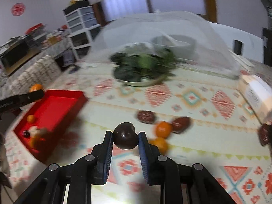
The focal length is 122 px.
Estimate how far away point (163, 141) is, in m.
0.187
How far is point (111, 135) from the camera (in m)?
0.112
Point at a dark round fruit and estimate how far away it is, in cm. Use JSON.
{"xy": [126, 137], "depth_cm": 11.2}
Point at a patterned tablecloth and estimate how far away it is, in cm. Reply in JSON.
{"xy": [195, 156], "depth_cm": 17.5}
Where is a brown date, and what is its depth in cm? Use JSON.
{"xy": [146, 117], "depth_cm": 24.3}
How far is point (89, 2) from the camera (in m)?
1.161
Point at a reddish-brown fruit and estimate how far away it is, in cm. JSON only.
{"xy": [182, 123], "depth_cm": 20.5}
